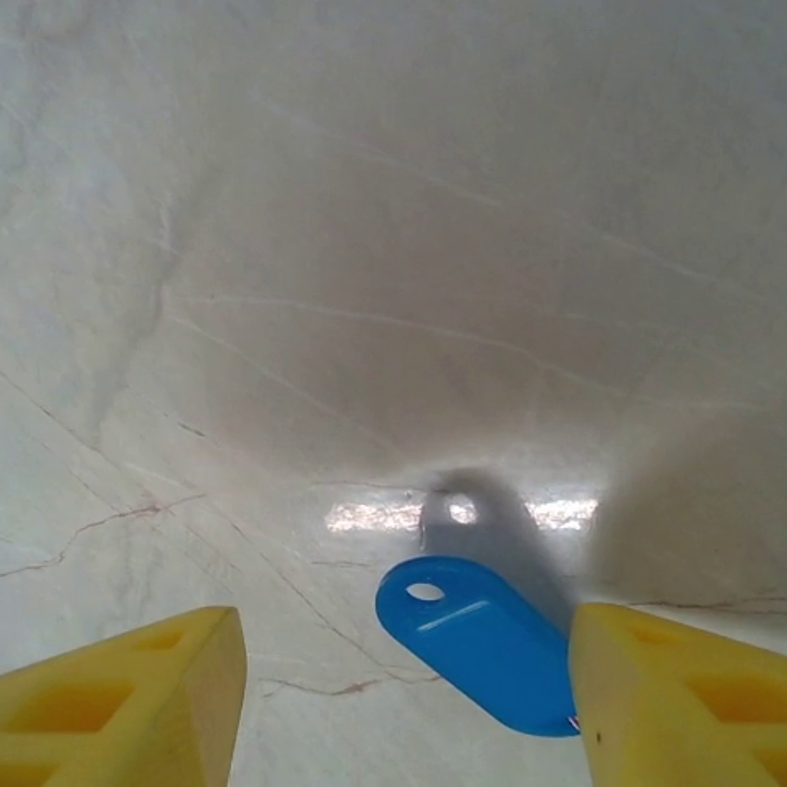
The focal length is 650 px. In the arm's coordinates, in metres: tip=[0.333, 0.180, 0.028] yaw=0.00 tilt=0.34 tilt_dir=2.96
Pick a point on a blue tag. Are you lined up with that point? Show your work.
Blue tag: pixel (446, 607)
Where the gripper would land: (414, 617)
Error right in the image ≈ 0.005 m
Error up in the image ≈ 0.003 m
Image right, in the arm's axes = (cos(yaw), sin(yaw)) = (cos(0.00), sin(0.00)) = (1.000, 0.000)
Image up, in the arm's axes = (-sin(yaw), cos(yaw)) = (0.000, 1.000)
Move = error right × image right + error up × image up = 0.005 × (1.000, 0.000) + 0.003 × (0.000, 1.000) = (0.005, 0.003) m
New position = tip + move = (0.333, 0.180) + (0.005, 0.003) = (0.338, 0.183) m
Length of the move = √(0.005² + 0.003²) = 0.006 m
Lined up (within 0.02 m)? 0.006 < 0.02, so yes
